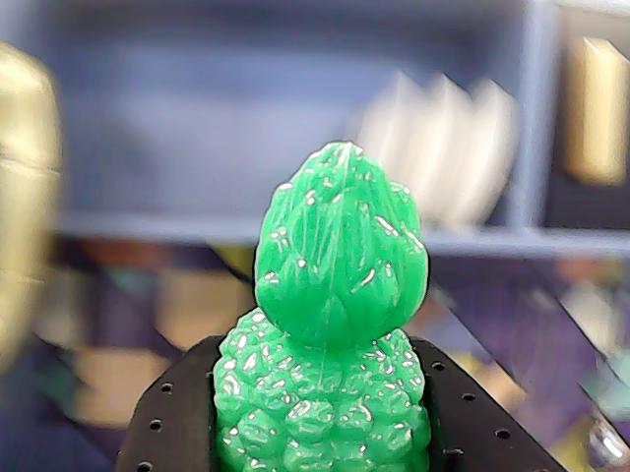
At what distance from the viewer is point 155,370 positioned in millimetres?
415

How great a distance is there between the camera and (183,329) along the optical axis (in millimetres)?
417

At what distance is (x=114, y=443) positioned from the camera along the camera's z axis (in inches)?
16.30

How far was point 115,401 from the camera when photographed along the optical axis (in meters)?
0.41
